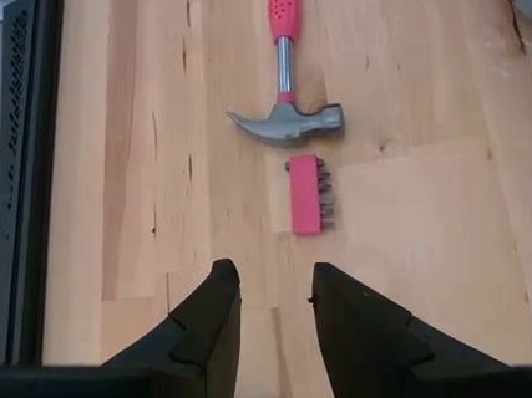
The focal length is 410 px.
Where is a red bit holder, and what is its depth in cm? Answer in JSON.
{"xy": [309, 175], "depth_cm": 25.0}
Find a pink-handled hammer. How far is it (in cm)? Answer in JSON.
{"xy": [289, 126], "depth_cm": 25.4}
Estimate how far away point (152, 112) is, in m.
0.311
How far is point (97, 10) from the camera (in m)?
0.356
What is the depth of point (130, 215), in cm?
29.7
